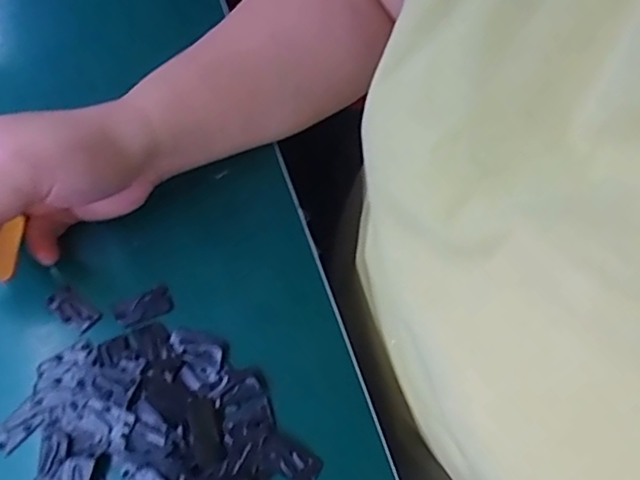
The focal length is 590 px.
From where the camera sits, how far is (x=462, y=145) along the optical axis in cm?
24.9

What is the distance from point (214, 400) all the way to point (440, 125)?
0.196 meters

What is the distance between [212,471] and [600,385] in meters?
0.215

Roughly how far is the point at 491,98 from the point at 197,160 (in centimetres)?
19.1

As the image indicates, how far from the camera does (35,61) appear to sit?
0.560m

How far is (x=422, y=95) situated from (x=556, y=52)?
0.209ft

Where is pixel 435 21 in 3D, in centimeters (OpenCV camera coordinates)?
(5.1, -9.5, 25.6)

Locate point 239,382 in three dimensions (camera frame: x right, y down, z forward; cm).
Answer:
(-4.6, 8.2, 33.7)

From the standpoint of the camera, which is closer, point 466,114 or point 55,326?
point 466,114

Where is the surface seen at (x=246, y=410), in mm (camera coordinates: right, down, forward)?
(-43, 98, 337)

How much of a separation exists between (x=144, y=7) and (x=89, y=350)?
0.410 m

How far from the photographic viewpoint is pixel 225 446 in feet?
1.069

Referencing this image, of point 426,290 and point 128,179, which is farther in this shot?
point 128,179

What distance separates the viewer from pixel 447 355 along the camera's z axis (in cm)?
25.7

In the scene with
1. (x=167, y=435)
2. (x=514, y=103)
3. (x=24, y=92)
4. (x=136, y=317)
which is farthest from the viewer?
(x=24, y=92)

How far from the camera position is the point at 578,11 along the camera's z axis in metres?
0.209

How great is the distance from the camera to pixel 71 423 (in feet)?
1.078

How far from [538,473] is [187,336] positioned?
0.695 ft

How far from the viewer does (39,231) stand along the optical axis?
0.342m

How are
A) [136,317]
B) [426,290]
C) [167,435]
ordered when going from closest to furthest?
[426,290]
[167,435]
[136,317]

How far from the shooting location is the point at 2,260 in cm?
31.6

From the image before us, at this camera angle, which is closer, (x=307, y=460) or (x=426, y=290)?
(x=426, y=290)

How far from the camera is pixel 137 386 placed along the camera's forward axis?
0.331m
